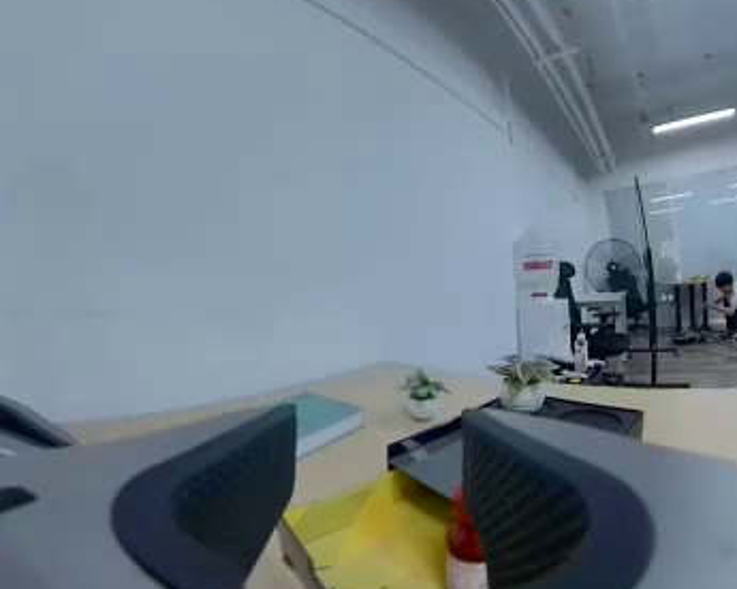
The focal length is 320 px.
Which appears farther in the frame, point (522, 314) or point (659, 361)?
point (659, 361)

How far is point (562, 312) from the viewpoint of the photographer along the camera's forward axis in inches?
79.53

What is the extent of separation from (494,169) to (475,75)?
782 millimetres

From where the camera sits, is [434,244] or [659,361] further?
[659,361]

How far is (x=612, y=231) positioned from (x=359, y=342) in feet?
16.921

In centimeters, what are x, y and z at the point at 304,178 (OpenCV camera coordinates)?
(-21.1, -37.5, 98.7)

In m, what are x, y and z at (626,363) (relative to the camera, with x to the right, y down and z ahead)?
(2.755, 0.829, 2.908)

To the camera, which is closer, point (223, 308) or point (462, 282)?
point (223, 308)

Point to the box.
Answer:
(355, 566)

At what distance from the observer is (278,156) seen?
92.0cm

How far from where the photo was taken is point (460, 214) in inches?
65.38

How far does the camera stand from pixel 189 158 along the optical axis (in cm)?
73.5

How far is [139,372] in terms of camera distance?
66.0cm

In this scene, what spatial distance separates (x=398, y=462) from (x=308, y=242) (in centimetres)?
76.6

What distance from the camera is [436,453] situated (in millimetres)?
369

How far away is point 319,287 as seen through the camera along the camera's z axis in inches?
40.16

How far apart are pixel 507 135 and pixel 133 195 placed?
262.1cm

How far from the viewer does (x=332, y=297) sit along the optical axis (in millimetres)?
1052
